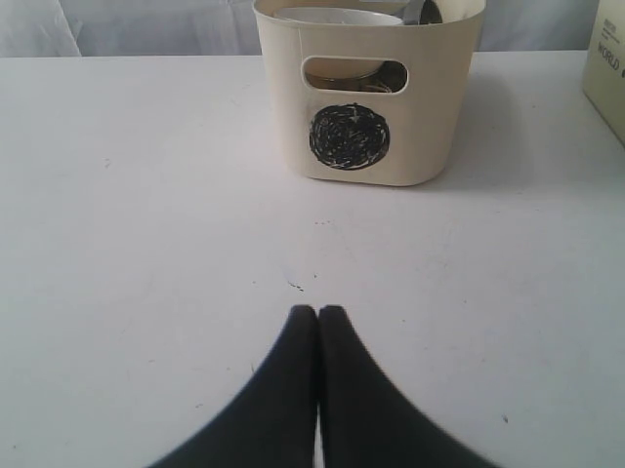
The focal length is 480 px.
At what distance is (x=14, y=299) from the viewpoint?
1.104 feet

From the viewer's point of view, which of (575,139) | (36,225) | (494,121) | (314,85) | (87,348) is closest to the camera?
(87,348)

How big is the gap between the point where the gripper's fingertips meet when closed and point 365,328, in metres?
0.19

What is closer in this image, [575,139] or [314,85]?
[314,85]

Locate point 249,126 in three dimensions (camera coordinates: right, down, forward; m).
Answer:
(-0.067, -0.094, 0.525)

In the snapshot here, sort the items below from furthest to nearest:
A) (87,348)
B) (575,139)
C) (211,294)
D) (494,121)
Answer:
(494,121), (575,139), (211,294), (87,348)

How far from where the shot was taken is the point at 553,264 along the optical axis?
34.2cm

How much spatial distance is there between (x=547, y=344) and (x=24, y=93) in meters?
0.65

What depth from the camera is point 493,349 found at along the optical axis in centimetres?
28.8

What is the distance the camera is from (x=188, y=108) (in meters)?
0.57

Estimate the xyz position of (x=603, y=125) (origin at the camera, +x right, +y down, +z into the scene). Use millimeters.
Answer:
(295, -88, 491)

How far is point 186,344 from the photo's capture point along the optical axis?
301 mm

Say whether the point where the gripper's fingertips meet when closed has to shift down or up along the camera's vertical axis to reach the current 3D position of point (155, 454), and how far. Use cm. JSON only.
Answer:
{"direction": "down", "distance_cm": 9.2}

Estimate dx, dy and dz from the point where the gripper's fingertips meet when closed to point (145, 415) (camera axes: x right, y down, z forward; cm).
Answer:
(-9.2, 7.9, 14.6)

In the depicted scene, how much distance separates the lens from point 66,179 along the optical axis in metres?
0.46

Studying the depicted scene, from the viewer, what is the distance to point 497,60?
0.64 meters

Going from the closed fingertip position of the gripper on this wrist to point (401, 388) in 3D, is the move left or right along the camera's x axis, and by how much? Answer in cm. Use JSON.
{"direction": "right", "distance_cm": 4.9}

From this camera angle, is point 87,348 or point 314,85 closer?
point 87,348

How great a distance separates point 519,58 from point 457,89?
0.34m

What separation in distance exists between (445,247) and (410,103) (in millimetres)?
111

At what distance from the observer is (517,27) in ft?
2.23

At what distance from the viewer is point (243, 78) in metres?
0.63

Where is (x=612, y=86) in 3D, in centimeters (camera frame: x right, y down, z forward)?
(29.8, -12.5, 48.0)

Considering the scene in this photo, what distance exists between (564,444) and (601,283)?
0.417 feet

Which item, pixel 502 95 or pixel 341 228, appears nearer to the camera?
pixel 341 228

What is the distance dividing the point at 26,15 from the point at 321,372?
2.813ft

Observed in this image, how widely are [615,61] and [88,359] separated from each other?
1.711 ft
